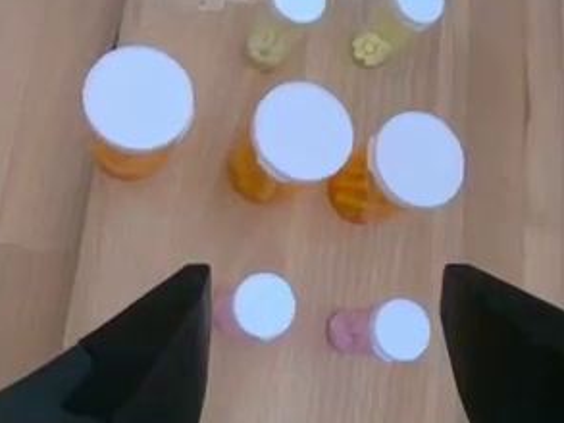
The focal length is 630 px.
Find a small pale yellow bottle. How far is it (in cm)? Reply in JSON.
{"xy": [407, 10], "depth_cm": 30.6}
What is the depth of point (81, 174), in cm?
35.2
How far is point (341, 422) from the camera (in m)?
0.315
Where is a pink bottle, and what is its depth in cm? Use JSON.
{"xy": [382, 331], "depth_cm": 26.6}
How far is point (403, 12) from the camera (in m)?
0.307
